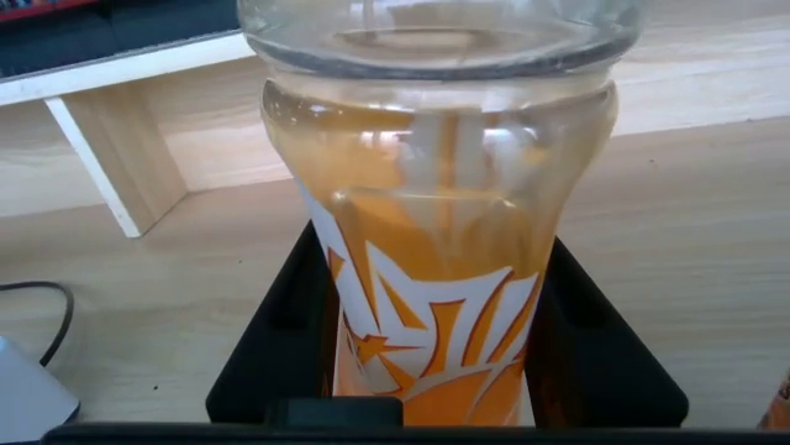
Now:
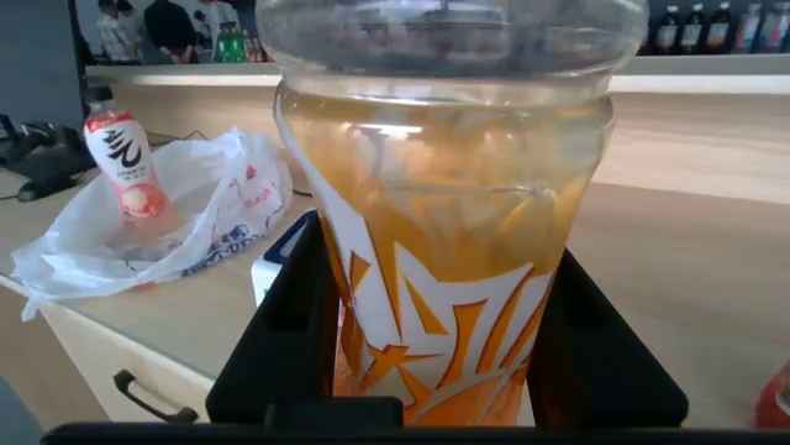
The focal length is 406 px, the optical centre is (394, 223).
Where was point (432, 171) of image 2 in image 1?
moved
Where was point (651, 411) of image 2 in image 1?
on the gripper
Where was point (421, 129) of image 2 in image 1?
moved
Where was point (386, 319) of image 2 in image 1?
moved
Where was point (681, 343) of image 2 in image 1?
hidden
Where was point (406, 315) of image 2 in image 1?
moved
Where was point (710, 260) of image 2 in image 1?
[563, 230]
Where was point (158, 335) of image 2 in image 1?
out of view
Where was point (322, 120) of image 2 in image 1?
moved
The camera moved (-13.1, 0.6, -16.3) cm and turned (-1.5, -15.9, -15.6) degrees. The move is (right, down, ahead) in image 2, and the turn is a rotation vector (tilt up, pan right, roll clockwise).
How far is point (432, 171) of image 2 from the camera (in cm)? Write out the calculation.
In image 1: it moved, so can't triangulate
Depth ≈ 6.9 cm
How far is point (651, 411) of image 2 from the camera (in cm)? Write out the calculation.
In image 1: it moves with the camera, so can't triangulate
Depth ≈ 6.5 cm
